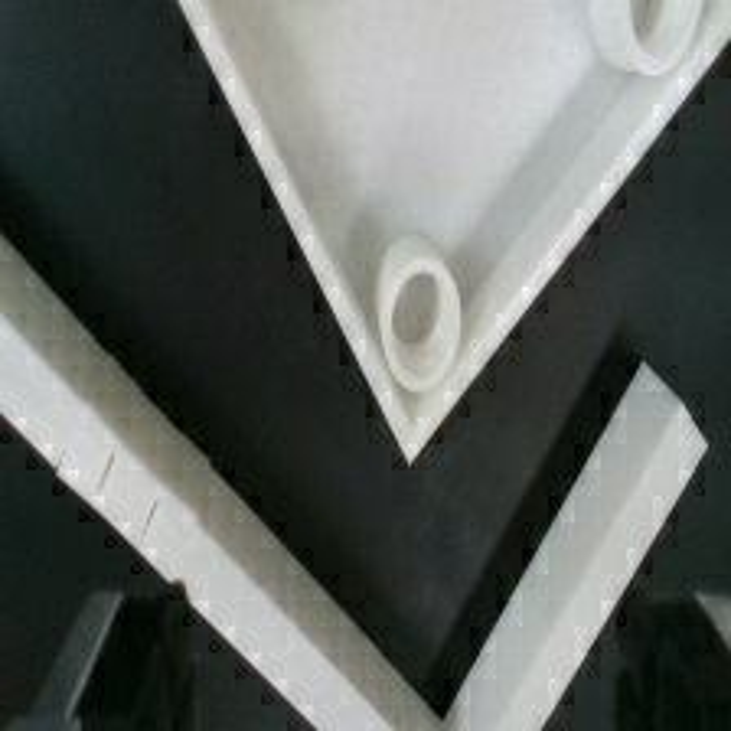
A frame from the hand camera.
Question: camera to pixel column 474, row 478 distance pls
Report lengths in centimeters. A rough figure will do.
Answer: about 26 centimeters

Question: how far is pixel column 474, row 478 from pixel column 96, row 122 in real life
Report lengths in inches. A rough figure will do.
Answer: about 7 inches

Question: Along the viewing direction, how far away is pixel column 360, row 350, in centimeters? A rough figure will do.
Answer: about 20 centimeters

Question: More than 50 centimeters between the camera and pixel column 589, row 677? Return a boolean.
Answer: false

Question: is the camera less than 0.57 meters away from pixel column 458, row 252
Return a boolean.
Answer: true

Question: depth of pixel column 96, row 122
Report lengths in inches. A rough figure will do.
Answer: about 8 inches

